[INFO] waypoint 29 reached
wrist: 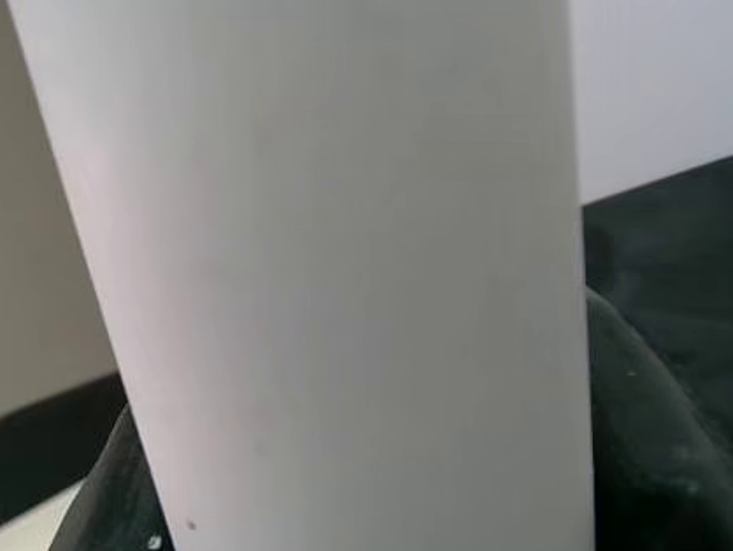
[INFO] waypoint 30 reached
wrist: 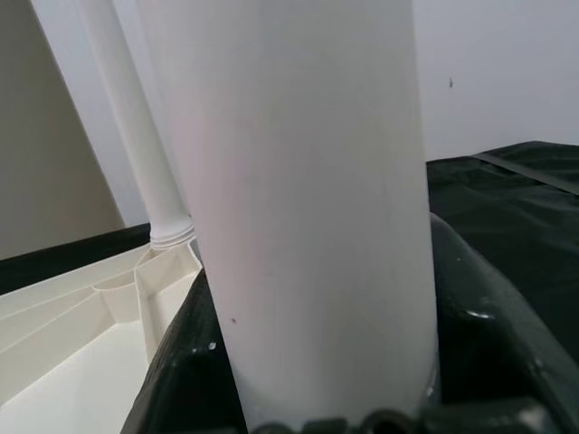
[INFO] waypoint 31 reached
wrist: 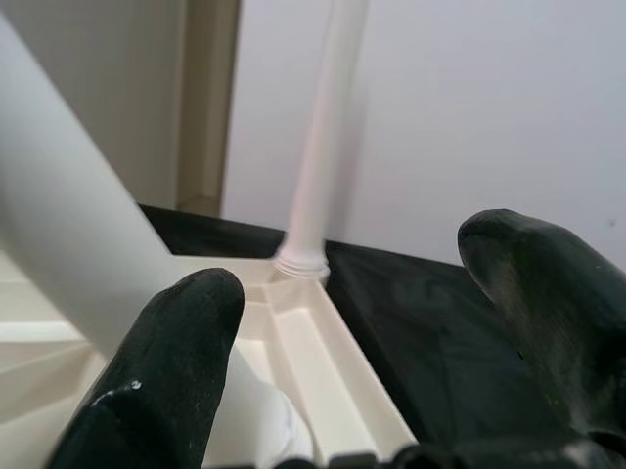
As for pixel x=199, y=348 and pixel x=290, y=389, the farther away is pixel x=290, y=389.
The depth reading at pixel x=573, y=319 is 2.5 inches.
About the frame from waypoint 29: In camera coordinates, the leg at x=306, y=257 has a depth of 2.2 inches.
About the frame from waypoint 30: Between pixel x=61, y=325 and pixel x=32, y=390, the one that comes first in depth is pixel x=32, y=390.
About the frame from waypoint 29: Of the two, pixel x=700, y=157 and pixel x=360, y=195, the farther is pixel x=700, y=157.
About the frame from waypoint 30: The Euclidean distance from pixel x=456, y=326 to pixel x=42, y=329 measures 10.9 inches.
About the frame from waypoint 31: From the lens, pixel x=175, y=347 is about 2.7 inches away.
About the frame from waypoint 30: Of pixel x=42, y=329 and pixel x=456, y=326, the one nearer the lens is pixel x=456, y=326.
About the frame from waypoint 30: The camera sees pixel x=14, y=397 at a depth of 8.0 inches.
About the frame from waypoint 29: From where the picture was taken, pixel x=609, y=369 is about 2.7 inches away.
